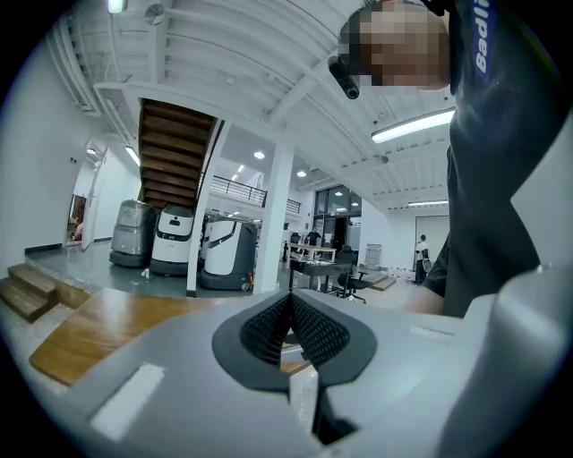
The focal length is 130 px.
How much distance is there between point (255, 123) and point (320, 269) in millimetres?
2192

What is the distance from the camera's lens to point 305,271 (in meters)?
1.763

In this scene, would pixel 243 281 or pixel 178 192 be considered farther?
pixel 178 192

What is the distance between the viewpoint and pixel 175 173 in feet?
6.481

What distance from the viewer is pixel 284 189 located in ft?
5.802

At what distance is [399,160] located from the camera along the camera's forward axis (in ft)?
5.767

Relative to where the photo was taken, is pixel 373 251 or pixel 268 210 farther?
pixel 373 251

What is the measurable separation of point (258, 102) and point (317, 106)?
0.773m

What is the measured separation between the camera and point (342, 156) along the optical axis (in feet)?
7.699

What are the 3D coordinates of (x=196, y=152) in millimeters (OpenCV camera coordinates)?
(-1531, -1194, 1848)

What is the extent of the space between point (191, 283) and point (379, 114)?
3.104 m

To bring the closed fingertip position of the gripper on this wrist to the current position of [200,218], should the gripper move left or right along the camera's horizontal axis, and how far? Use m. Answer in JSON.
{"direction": "left", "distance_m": 0.997}

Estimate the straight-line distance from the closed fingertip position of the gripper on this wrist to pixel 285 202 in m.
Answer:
1.699

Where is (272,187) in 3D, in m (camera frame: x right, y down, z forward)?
(-0.204, -0.484, 1.754)

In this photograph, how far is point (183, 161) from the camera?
6.153 ft

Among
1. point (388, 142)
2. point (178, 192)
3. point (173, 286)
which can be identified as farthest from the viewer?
point (178, 192)

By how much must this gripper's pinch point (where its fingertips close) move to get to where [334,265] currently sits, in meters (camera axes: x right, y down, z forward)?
(0.703, 0.586, 1.842)

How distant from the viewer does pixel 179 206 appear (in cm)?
251.9

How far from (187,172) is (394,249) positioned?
6773 millimetres

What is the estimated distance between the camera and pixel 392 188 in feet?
10.251

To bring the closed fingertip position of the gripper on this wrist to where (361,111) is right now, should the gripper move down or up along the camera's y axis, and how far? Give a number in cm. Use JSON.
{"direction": "up", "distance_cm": 149.7}

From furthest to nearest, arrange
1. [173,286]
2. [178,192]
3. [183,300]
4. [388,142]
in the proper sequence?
[178,192], [388,142], [173,286], [183,300]

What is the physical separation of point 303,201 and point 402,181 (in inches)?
194.57

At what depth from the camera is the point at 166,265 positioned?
5.017 ft

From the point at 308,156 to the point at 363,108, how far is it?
1134mm

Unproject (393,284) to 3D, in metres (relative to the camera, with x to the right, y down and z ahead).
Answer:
(3.333, 1.946, 3.399)

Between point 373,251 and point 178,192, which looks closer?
point 178,192
